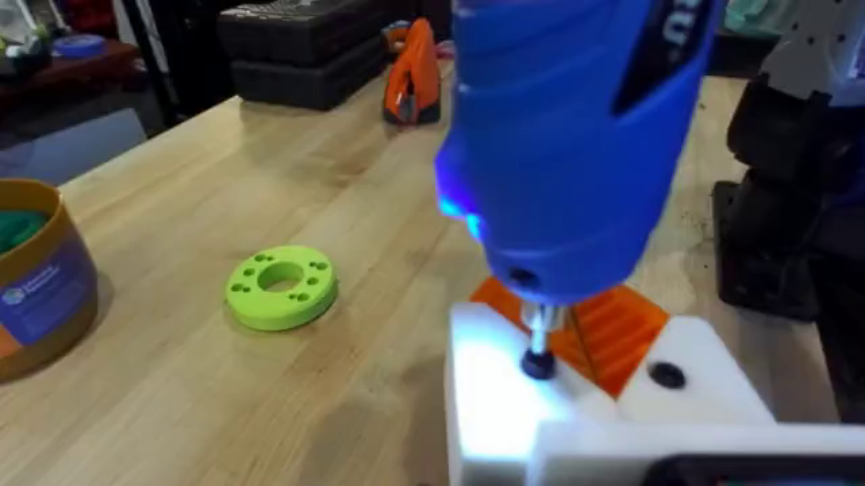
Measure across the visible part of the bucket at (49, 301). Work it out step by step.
Actual size: about 13.3 cm
Edges: (48, 186), (48, 362)
Size in the image = 362 - 186 = 176 px
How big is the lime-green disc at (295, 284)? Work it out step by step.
Actual size: about 8.5 cm
Edges: (227, 302), (334, 275)
Size in the image = sqrt((334 - 227)^2 + (302 - 275)^2) = 110 px
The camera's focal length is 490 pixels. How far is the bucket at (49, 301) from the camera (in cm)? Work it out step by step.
Distance = focal length * actual size / size in the image = 490 * 13.3 / 176 = 37.0 cm
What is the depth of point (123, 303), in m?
0.413
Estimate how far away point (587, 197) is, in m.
0.107
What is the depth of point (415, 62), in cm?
65.1
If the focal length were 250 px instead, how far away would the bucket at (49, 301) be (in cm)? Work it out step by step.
Distance = focal length * actual size / size in the image = 250 * 13.3 / 176 = 18.9 cm
